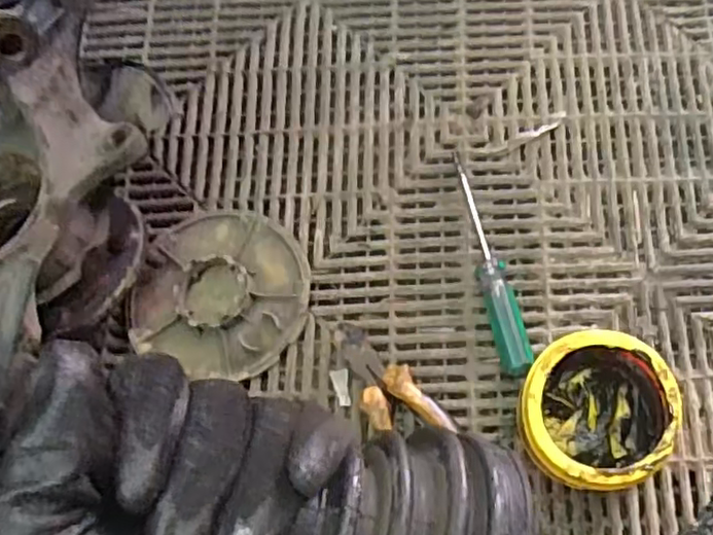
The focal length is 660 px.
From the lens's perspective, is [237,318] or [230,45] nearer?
[237,318]

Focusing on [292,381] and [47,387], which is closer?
[47,387]

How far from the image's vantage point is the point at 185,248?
1.831 ft

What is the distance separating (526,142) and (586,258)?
0.111 meters

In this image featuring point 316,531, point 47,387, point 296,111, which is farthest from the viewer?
point 296,111

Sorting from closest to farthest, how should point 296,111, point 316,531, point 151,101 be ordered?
point 316,531
point 151,101
point 296,111

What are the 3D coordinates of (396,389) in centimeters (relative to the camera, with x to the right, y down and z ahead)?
(3.1, 8.8, 48.1)

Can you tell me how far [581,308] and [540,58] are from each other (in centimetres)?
22.3

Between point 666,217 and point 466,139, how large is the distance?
0.177 meters

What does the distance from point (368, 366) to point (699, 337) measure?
253mm

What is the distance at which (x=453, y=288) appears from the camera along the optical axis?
1.693 feet

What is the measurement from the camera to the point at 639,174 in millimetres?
509

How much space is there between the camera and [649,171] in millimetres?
508

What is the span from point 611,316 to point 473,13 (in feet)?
0.962

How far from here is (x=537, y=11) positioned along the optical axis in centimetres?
56.8

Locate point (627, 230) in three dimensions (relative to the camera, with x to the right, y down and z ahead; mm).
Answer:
(218, -30, 501)

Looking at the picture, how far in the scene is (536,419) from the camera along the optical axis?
0.411 m

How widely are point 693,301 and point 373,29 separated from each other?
1.180 feet

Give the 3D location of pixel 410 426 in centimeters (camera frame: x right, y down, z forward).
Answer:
(4.2, 11.8, 49.0)

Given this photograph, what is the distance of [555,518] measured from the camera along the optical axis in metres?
0.451

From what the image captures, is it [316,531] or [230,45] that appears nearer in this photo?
[316,531]

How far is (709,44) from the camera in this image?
528mm

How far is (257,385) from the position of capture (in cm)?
52.3
